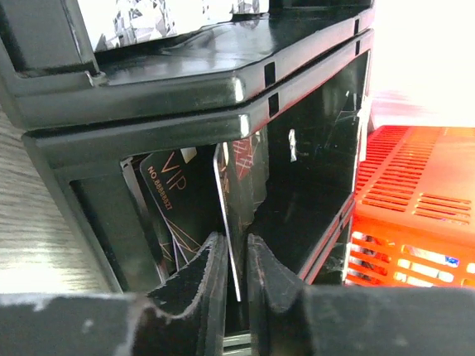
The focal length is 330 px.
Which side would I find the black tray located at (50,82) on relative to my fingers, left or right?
It's left for the black tray located at (50,82).
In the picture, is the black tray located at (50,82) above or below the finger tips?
In the picture, the black tray located at (50,82) is above the finger tips.
